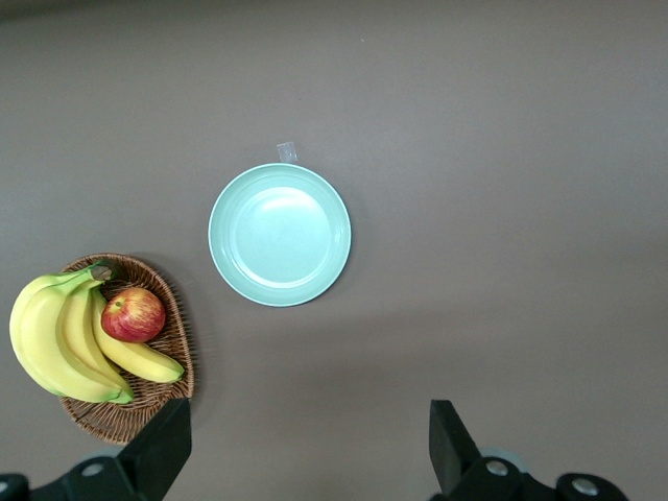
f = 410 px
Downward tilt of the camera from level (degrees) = 85
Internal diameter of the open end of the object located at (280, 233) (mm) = 186
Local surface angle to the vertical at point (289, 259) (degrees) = 88
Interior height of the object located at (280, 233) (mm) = 16
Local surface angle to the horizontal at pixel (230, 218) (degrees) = 23
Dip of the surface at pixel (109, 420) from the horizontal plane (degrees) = 24
